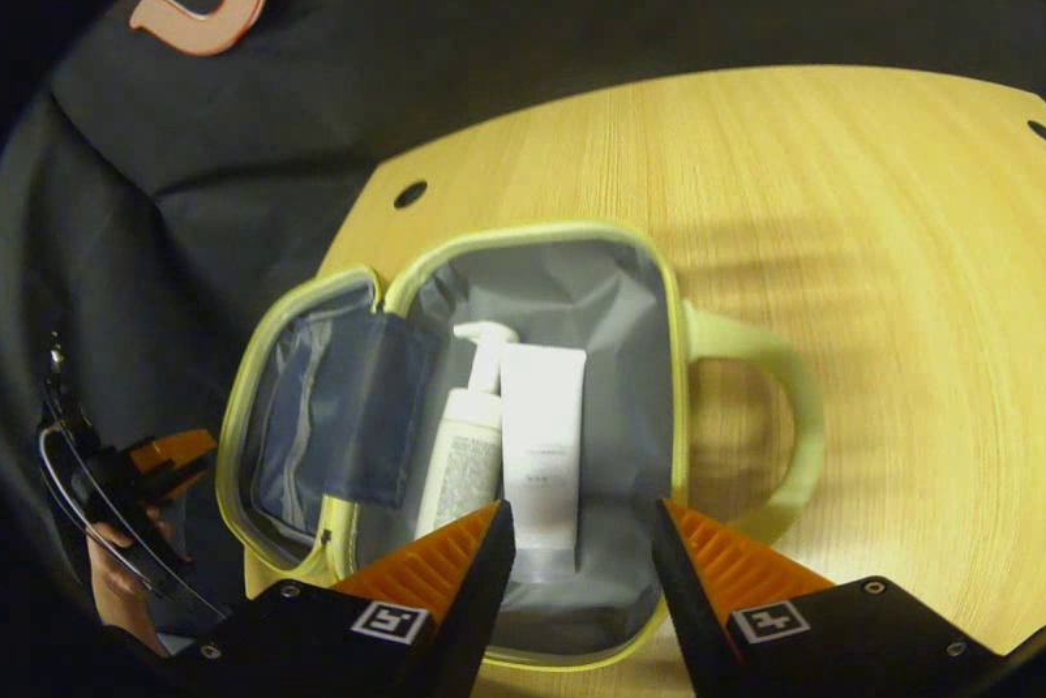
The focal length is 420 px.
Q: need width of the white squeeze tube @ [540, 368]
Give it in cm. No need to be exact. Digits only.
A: 4
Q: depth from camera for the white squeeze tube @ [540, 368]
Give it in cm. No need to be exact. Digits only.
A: 27
